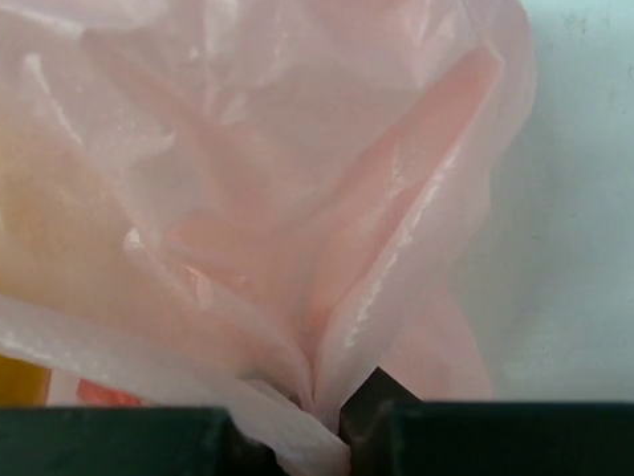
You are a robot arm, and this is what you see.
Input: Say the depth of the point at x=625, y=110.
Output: The point at x=625, y=110 lies at roughly 191 mm from the camera.
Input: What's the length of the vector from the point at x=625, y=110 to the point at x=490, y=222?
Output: A string stretched from the point at x=625, y=110 to the point at x=490, y=222 would measure 63 mm.
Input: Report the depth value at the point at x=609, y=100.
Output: From the viewpoint of this photo, the point at x=609, y=100 is 194 mm away.
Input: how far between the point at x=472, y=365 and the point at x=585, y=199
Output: The real-world distance between the point at x=472, y=365 and the point at x=585, y=199 is approximately 73 mm.
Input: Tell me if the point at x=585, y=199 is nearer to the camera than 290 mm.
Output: Yes.
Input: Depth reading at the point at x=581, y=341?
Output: The distance from the camera to the point at x=581, y=341 is 179 mm.
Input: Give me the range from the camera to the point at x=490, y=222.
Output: The point at x=490, y=222 appears at a camera distance of 197 mm.
